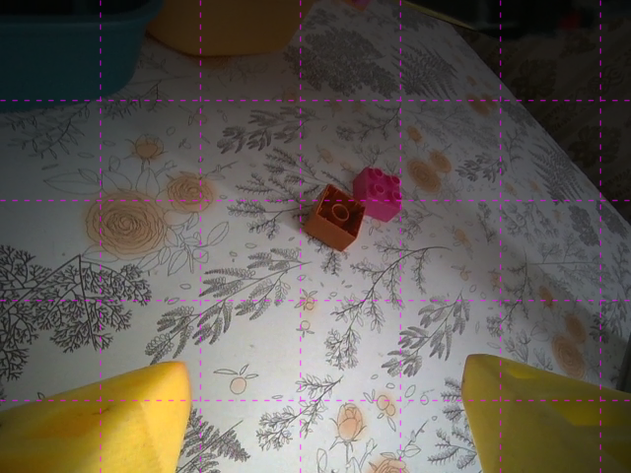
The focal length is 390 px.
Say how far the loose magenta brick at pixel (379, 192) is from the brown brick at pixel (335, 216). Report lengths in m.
Roughly 0.049 meters.
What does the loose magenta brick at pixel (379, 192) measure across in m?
Looks like 0.041 meters.
